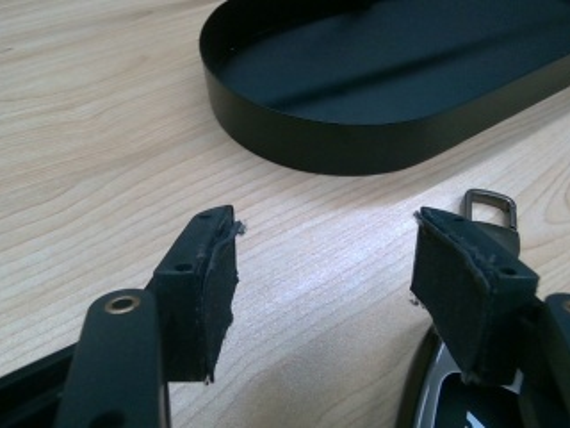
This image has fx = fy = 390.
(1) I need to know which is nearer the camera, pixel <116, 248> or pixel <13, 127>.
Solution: Pixel <116, 248>, it seems.
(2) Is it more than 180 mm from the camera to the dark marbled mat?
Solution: I don't see the dark marbled mat anywhere in the frame.
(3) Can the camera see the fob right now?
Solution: yes
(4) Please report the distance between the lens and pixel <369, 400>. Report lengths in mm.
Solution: 122 mm or so.
